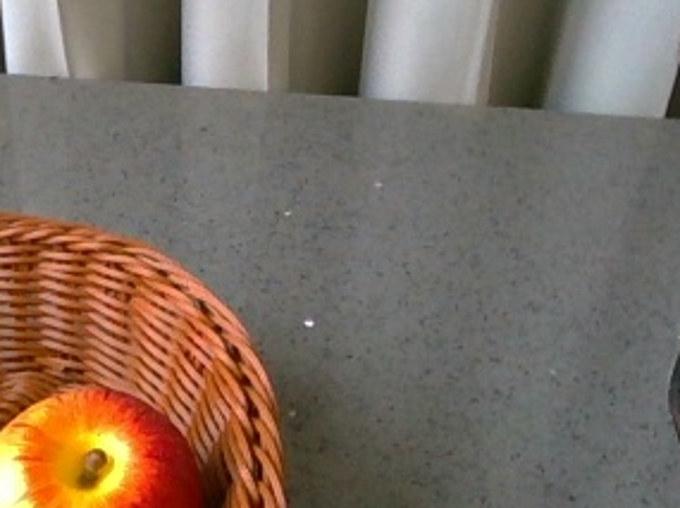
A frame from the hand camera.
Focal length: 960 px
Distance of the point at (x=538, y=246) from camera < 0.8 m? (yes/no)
yes

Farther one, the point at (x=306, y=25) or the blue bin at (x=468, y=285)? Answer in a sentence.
I can't see the blue bin here.

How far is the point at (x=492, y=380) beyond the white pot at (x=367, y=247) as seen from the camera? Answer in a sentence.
This photo doesn't show any white pot.

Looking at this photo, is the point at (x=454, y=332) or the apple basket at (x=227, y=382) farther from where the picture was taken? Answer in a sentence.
Checking the point at (x=454, y=332) against the apple basket at (x=227, y=382), the farther from the camera turns out to be the point at (x=454, y=332).

